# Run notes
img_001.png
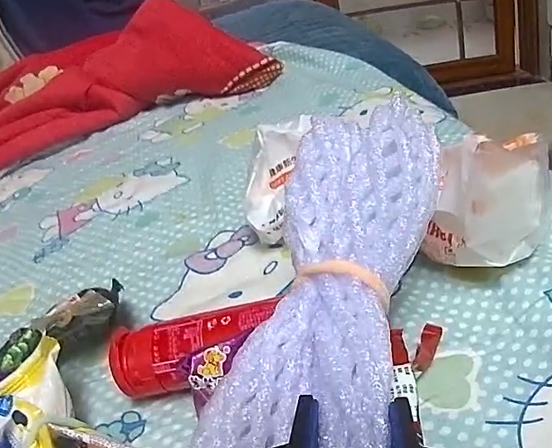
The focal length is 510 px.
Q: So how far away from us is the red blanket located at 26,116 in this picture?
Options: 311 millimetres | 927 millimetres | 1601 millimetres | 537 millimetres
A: 537 millimetres
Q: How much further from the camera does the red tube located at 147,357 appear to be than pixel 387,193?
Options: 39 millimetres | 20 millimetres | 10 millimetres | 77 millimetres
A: 39 millimetres
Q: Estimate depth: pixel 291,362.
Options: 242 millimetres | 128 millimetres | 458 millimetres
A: 128 millimetres
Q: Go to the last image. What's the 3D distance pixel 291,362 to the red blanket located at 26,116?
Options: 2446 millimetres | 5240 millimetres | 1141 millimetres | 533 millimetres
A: 533 millimetres
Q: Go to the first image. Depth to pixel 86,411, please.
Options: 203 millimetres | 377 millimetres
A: 203 millimetres
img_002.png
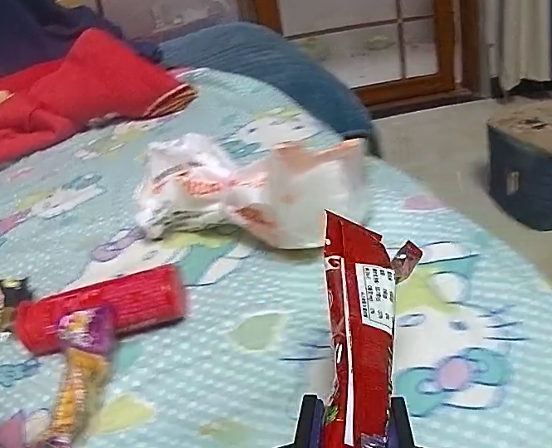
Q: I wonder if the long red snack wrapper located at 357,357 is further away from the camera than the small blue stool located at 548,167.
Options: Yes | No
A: No
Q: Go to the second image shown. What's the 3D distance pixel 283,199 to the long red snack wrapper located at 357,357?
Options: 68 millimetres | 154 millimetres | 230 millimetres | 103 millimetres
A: 154 millimetres
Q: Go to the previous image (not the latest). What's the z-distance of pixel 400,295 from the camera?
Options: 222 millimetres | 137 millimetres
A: 222 millimetres
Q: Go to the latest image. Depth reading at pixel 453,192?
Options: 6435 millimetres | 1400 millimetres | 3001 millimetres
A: 1400 millimetres
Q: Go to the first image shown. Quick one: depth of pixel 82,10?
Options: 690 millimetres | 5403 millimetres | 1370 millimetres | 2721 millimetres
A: 1370 millimetres
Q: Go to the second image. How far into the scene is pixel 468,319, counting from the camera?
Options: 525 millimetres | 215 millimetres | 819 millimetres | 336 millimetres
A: 215 millimetres
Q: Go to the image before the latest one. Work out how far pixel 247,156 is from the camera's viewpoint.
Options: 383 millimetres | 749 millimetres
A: 383 millimetres
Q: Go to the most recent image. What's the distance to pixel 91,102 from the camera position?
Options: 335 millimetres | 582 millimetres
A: 582 millimetres
